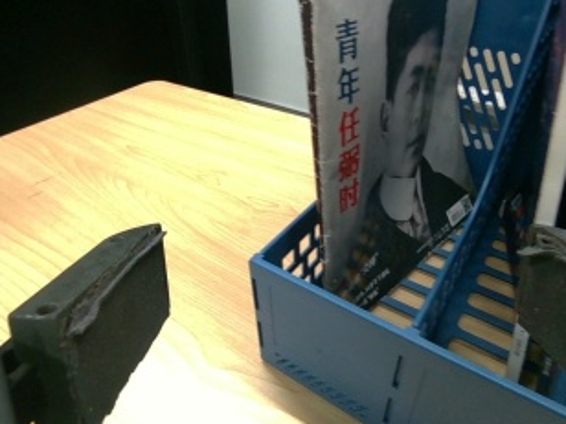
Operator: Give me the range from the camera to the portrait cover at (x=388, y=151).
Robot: Roughly 24.5 cm.
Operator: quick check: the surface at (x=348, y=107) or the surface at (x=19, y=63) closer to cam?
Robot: The surface at (x=348, y=107) is the nearer one.
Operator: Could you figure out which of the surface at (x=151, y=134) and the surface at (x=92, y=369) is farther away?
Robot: I think the surface at (x=151, y=134).
